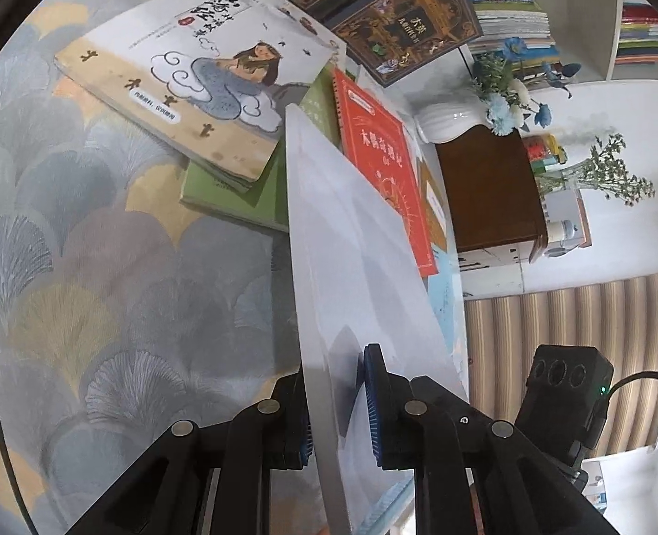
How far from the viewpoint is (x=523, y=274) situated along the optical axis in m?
1.55

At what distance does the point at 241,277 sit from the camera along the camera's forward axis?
0.17m

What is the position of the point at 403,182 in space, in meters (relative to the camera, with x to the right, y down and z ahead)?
(0.088, -0.102, 0.324)

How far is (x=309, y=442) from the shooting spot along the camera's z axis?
0.07 meters

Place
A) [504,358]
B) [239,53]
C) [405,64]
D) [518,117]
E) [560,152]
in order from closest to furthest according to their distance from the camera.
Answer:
1. [239,53]
2. [405,64]
3. [518,117]
4. [560,152]
5. [504,358]

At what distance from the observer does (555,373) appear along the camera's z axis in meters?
0.15

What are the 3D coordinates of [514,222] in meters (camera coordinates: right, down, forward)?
(0.428, -0.110, 0.558)

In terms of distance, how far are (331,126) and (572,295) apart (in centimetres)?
193.7

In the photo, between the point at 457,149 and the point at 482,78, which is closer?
the point at 482,78

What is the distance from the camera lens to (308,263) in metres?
0.11

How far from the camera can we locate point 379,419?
0.07 m

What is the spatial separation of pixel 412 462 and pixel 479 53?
0.69 metres

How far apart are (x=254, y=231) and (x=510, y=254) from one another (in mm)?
945

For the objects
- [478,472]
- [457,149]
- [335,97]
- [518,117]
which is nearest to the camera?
[478,472]

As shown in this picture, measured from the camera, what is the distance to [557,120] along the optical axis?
568 millimetres

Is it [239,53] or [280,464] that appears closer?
[280,464]

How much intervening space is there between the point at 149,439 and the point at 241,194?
147mm

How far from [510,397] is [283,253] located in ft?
6.79

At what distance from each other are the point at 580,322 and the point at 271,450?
2.07 meters

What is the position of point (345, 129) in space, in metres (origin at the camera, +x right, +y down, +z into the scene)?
(0.014, -0.125, 0.236)

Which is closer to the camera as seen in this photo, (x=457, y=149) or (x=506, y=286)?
(x=457, y=149)

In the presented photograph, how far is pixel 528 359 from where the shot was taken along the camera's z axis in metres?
1.50

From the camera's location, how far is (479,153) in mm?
601
